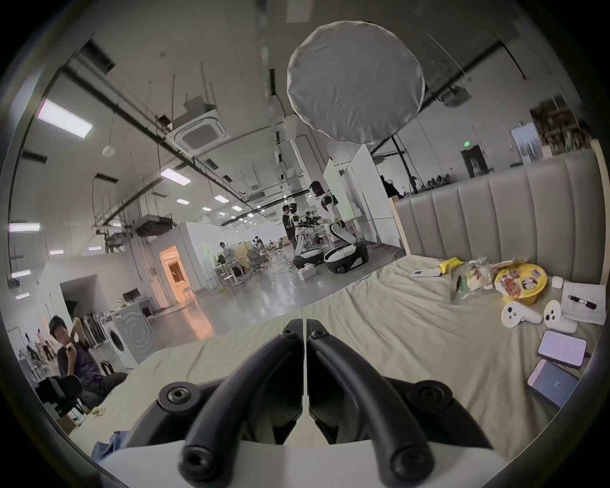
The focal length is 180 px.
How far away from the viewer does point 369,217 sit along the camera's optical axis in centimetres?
344.8

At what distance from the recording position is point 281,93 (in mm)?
3392

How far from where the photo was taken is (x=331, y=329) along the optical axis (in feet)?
2.095

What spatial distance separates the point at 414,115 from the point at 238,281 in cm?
574.6

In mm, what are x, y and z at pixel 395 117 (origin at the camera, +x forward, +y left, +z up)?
(840, -556, 782)

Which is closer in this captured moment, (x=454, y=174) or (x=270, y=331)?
(x=270, y=331)

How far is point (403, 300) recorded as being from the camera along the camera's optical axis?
0.610 meters

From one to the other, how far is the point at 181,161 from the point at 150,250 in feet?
14.722

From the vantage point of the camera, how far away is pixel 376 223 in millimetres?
3232

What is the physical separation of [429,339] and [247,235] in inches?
283.00

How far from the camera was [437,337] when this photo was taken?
357 mm

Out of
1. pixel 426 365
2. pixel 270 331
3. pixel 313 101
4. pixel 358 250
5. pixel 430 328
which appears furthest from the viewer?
pixel 358 250

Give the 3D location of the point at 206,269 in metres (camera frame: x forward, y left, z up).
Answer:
(6.316, 3.842, -0.994)

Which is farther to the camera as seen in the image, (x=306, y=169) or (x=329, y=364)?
(x=306, y=169)

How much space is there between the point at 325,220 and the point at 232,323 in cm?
218.7

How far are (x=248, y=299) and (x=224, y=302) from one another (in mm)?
865

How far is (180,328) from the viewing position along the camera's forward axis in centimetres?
298.9

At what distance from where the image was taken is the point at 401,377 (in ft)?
0.998

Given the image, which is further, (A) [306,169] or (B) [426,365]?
(A) [306,169]

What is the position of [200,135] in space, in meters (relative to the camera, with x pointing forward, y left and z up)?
(2.599, 1.961, 2.027)

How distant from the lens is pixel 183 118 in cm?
213.2

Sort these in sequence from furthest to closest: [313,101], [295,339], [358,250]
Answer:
[358,250] > [313,101] > [295,339]

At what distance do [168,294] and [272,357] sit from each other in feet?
26.662
